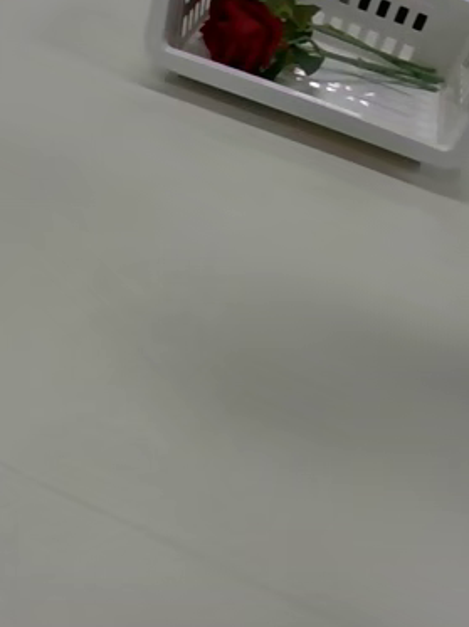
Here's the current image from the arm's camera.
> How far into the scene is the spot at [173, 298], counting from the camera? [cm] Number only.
50.2
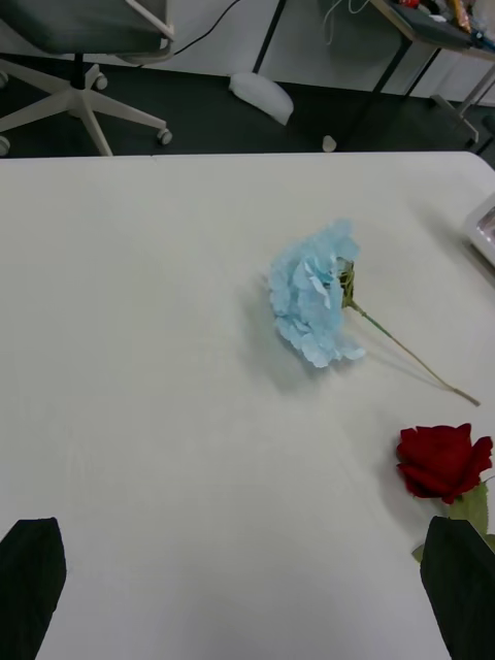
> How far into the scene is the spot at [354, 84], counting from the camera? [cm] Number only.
276.5
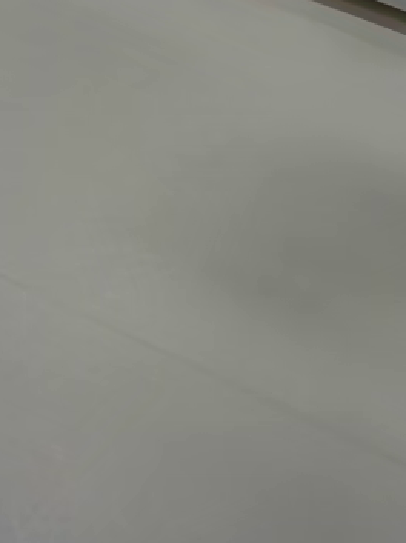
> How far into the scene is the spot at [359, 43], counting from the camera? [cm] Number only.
62.6
